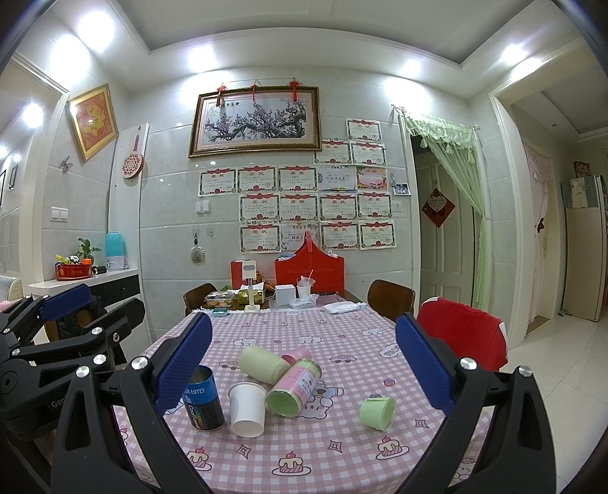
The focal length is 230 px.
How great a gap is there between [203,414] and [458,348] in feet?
2.431

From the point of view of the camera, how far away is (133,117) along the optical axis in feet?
4.700

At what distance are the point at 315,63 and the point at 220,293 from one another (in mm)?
1917

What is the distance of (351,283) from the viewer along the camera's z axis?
1622 mm

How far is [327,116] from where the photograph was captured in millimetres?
1577

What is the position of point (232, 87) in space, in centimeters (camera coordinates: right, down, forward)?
(-56.3, -129.2, 150.6)

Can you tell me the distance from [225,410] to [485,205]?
2397 mm

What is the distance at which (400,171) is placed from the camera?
1634mm

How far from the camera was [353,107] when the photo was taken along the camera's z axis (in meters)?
1.593

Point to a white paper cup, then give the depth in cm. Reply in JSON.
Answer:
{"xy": [247, 409], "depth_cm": 30.8}

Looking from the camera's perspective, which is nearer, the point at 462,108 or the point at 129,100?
the point at 129,100

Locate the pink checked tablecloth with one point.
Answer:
(342, 456)

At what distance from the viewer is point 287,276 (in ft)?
4.521

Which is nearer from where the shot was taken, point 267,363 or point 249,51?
point 267,363

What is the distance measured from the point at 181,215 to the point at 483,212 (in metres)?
2.560

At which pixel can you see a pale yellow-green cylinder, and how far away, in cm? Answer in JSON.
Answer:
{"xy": [262, 364], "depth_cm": 46.1}

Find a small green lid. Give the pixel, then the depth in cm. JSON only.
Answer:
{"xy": [377, 412], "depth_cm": 29.1}

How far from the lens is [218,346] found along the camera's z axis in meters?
0.659

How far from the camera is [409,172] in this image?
164.1 cm

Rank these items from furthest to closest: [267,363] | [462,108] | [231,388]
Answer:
1. [462,108]
2. [267,363]
3. [231,388]

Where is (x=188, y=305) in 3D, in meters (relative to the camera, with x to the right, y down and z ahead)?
(-0.546, 0.274, 1.005)

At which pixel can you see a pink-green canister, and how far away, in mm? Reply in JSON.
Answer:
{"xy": [294, 385], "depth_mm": 371}

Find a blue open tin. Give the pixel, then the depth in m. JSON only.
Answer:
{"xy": [203, 399], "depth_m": 0.292}
